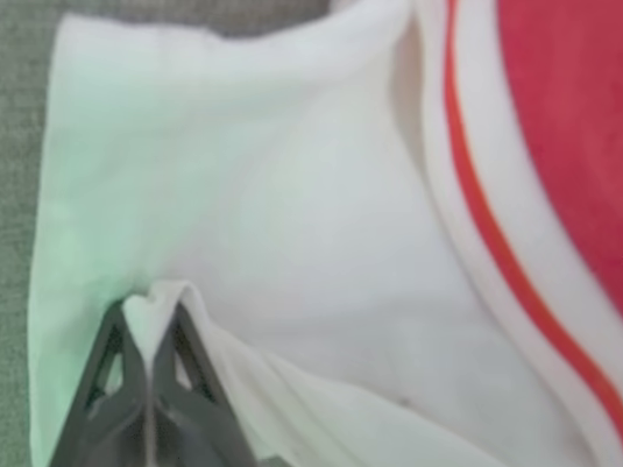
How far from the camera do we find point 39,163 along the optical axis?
0.07 meters

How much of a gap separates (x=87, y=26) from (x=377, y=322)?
0.221ft

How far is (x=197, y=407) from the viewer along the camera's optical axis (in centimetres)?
7.3

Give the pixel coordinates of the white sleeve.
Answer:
(246, 174)

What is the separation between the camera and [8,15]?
0.07 m

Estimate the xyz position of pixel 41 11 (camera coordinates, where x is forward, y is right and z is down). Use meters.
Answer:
(0.067, -0.033, -0.029)

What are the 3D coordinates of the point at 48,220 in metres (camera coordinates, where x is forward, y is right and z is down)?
(0.075, -0.036, -0.002)

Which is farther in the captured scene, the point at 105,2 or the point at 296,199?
the point at 296,199

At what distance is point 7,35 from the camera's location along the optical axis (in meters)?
0.07

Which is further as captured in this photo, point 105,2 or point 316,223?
point 316,223

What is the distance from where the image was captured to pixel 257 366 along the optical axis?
0.324 feet

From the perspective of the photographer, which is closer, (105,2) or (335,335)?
(105,2)

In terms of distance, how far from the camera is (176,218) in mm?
86

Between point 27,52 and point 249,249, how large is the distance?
4.5cm

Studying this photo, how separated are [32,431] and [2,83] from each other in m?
0.06

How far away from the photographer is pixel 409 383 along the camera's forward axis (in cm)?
11.0

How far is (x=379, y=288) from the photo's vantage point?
0.10m

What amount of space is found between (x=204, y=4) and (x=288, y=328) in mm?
54
